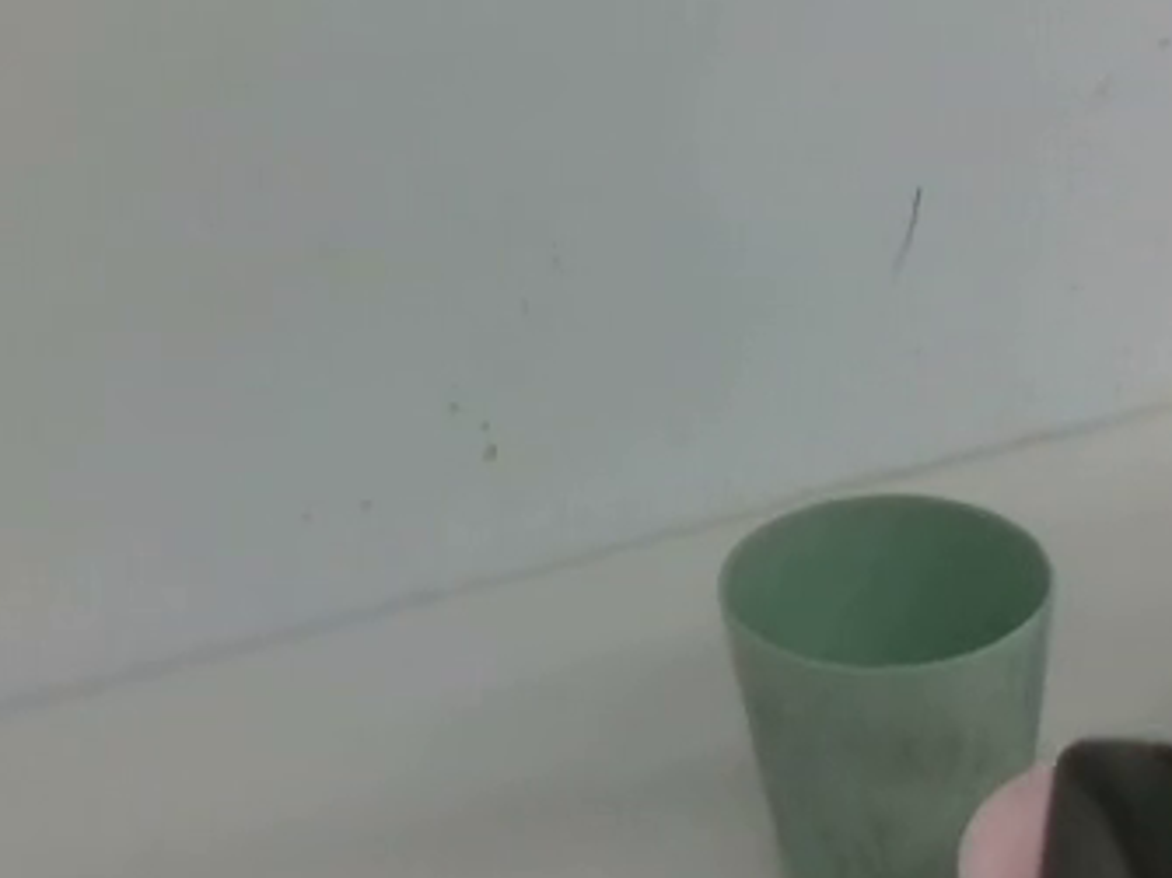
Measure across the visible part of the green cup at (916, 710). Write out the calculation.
Physical size ≈ 6.7 cm
Opposite edges: (746, 710), (1037, 710)
Apparent size = 1037 - 746 = 291 px
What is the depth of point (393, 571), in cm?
70.1
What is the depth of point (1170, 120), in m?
0.698
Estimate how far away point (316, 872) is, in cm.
58.8
